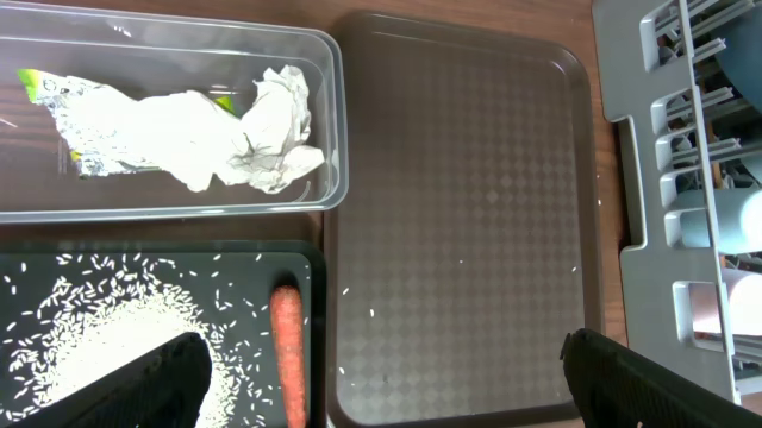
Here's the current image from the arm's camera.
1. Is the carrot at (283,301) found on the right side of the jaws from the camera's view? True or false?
false
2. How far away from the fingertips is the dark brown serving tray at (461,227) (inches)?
12.4 in
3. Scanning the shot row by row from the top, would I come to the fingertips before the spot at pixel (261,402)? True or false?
true
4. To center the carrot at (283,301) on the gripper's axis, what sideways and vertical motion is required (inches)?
3.2 in left, then 5.3 in down
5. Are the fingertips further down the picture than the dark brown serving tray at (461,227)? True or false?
true
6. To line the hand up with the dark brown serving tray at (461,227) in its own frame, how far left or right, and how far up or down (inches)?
3.2 in right, then 4.6 in down
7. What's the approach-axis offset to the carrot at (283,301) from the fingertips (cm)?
18.6 cm
